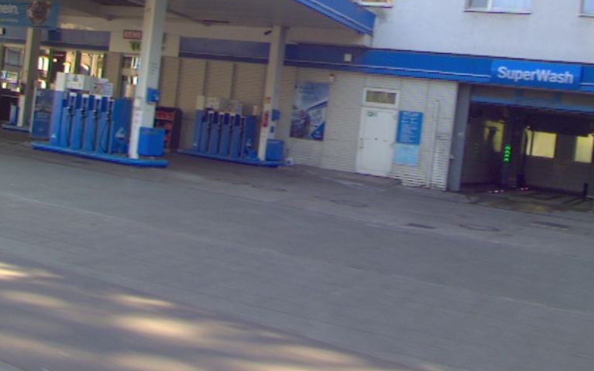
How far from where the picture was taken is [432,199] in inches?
766

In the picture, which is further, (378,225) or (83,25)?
(83,25)

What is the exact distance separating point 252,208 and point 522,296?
6.12 m

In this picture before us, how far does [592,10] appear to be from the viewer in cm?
2047

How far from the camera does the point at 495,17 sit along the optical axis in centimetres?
2128

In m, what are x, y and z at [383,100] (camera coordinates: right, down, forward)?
(2.65, -2.51, 22.96)

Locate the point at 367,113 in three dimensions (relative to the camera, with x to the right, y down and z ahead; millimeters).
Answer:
(2173, -2154, 23182)

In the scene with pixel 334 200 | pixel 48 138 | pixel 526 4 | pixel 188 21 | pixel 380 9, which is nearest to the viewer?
pixel 334 200

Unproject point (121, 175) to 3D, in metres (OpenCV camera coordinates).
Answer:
(-3.60, -0.21, 15.67)

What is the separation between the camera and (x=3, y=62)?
29.7 m

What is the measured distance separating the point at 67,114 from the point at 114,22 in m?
9.22

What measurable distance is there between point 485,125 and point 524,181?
310 centimetres

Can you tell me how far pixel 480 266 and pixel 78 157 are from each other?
1175 centimetres

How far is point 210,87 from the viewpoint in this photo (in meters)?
25.6

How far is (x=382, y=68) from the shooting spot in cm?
2272

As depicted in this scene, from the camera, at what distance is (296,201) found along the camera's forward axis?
15015mm

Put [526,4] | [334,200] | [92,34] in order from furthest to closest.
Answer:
[92,34]
[526,4]
[334,200]

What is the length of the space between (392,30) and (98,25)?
36.7 ft

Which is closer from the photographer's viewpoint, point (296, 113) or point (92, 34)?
point (296, 113)

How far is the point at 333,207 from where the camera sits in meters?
15.0

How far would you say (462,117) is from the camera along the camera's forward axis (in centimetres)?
2228

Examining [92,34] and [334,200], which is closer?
[334,200]

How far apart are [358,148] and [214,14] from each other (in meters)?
5.90
